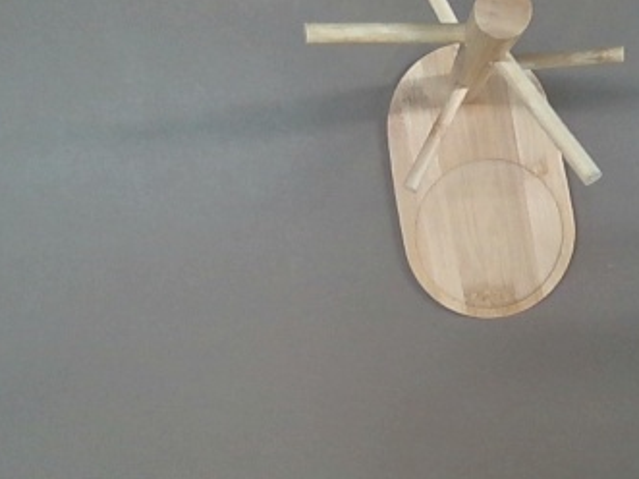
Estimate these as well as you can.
1. How much distance lies between point (497, 250) and point (307, 288), point to point? Measure in cm. No need to be exact. Digits only.
16
2. From the camera, how far is point (307, 288)? Measure in cm. No need to be exact. Digits only.
62
3. For this image, determine the depth of point (192, 205). Measure in cm. No need to be exact. Digits only.
63
4. Straight-line distance, point (269, 331) to point (2, 105)? Measure in cm. No need to be exact. Digits only.
28
